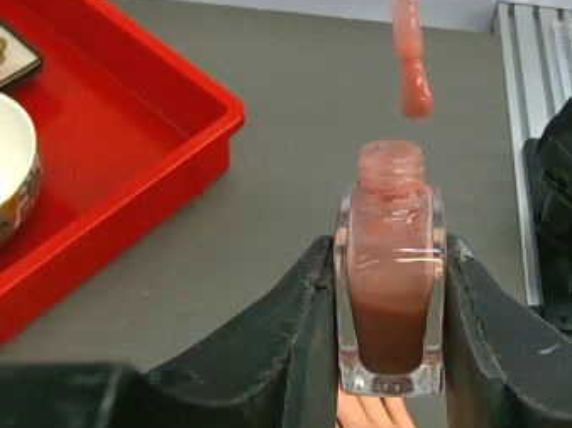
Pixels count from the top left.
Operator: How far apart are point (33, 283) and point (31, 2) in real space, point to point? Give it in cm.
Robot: 36.5
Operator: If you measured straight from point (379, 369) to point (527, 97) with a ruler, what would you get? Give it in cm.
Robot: 59.8
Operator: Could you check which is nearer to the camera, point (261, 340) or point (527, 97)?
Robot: point (261, 340)
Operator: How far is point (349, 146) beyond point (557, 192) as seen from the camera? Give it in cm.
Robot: 14.8
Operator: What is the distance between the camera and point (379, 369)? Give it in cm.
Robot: 12.3
